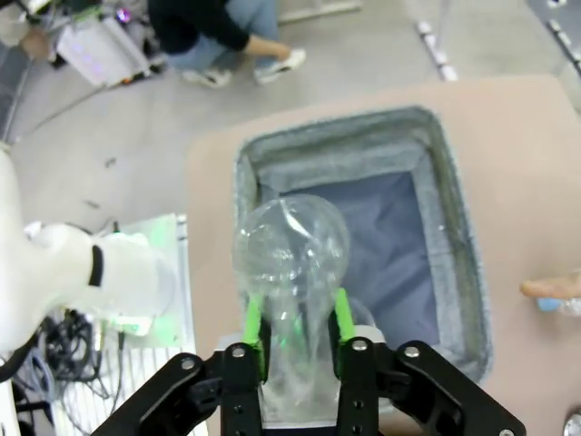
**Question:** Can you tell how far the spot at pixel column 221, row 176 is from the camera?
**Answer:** Approx. 43.9 centimeters

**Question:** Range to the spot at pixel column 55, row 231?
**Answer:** Approx. 35.6 centimeters

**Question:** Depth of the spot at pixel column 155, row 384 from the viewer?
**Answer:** Approx. 8.8 centimeters

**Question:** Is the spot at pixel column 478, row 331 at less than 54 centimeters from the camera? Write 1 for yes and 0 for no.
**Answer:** 1

